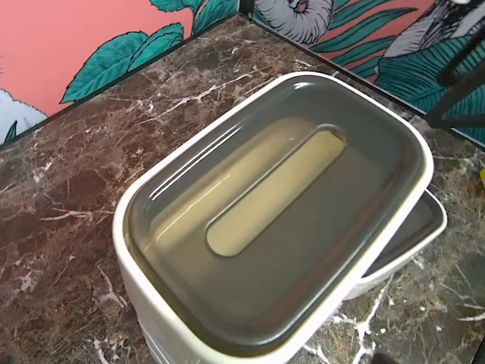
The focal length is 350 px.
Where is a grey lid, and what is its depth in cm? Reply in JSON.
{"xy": [284, 193], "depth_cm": 20.6}
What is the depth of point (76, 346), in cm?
43.6
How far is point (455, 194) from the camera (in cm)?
57.0
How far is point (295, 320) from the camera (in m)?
0.160
